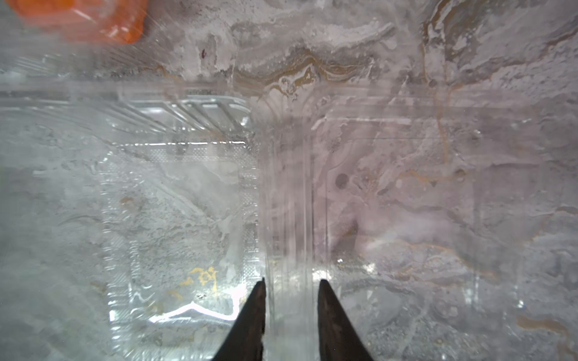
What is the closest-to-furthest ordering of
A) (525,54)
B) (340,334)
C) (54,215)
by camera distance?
1. (340,334)
2. (525,54)
3. (54,215)

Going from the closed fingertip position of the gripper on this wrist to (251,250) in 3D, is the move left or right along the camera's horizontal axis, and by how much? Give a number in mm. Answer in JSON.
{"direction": "left", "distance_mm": 26}

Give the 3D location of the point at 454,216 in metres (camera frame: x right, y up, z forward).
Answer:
(0.106, -0.024, 0.129)

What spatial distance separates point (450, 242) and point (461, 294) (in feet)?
0.109

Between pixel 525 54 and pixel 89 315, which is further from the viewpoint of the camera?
pixel 89 315

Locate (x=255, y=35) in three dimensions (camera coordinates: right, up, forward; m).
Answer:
(-0.021, 0.084, 0.129)

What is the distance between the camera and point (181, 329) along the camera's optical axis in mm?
144

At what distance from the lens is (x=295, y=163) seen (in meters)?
0.132

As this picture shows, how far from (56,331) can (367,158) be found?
0.252 metres

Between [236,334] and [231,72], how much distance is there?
5.11 inches

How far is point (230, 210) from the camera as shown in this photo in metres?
0.137

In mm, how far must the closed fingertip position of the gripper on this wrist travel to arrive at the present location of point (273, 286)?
48

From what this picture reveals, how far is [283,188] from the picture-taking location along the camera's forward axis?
13.4 cm

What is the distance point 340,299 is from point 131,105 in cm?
18.6

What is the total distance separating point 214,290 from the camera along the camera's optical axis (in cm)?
14.1

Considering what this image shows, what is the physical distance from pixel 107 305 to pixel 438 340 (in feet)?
0.758

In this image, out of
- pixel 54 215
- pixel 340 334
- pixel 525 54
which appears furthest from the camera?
pixel 54 215

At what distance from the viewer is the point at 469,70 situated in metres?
0.123

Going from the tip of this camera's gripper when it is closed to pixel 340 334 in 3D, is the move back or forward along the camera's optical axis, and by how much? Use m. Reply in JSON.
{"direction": "back", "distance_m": 0.029}

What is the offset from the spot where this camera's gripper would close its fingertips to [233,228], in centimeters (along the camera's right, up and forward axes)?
(-3.8, 1.8, 4.2)

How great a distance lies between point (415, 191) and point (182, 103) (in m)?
0.160

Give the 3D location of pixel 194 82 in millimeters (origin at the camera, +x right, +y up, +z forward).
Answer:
(-62, 57, 132)

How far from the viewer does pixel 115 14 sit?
5.05 inches

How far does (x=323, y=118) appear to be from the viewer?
130 mm

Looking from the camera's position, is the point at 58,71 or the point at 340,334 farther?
the point at 58,71

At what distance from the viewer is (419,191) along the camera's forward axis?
129 millimetres
